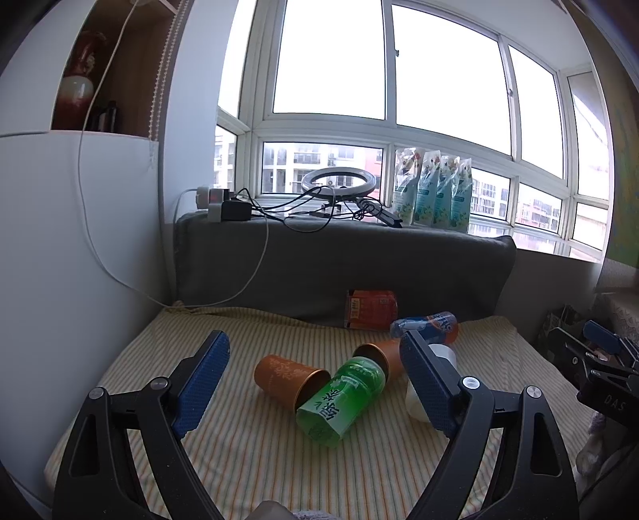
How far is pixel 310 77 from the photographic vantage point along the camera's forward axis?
3.404 feet

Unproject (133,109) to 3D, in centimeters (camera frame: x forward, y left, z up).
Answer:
(35.8, 41.6, 35.9)

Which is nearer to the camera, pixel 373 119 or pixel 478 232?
pixel 373 119

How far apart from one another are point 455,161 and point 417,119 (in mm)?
733

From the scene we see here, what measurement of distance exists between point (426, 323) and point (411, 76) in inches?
54.54

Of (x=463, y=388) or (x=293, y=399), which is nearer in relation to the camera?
(x=463, y=388)

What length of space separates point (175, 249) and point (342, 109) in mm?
1086

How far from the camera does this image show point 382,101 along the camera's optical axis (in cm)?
106.7

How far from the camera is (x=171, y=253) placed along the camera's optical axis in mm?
524

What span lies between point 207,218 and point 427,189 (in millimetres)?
596

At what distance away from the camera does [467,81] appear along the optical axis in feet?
3.23

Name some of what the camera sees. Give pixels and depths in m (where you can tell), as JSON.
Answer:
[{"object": "green cup", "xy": [340, 396], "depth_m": 0.244}, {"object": "white wall panel", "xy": [80, 260]}, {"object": "orange patterned cup", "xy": [286, 379], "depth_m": 0.272}, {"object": "striped cloth", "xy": [240, 452], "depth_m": 0.211}]

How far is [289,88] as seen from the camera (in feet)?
3.48

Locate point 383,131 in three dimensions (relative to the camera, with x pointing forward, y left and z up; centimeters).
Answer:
(110.7, -35.4, 69.6)

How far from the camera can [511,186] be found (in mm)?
1160

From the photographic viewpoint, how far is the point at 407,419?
0.27 m

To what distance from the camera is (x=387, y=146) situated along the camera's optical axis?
3.747ft

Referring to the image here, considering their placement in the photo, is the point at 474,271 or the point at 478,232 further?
the point at 478,232
